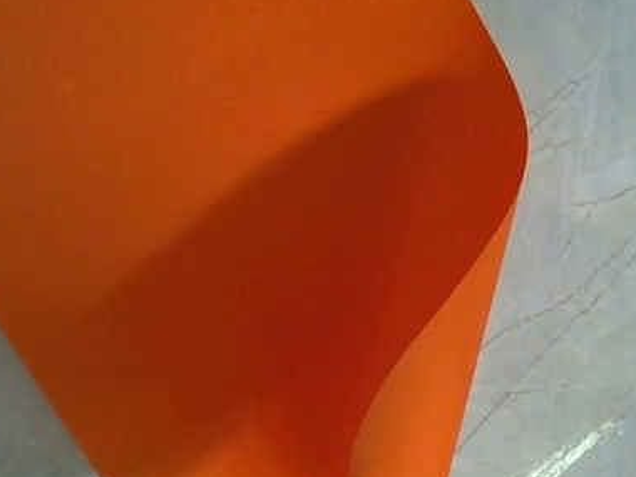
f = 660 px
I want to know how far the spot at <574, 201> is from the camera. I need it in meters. 0.150
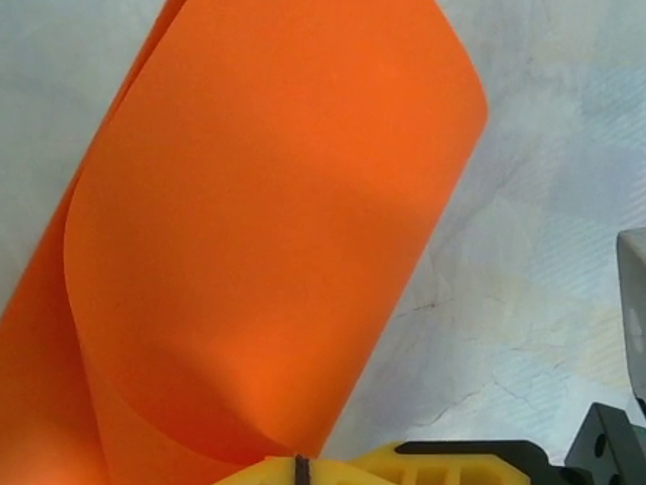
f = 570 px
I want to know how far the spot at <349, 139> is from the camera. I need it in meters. 0.128
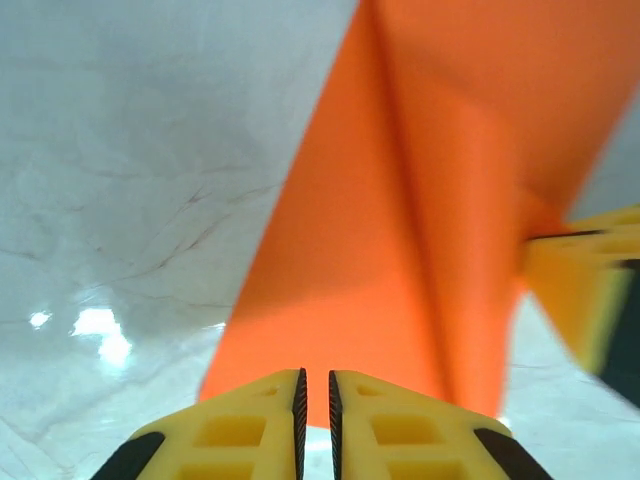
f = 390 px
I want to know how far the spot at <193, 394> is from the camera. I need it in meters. 0.114
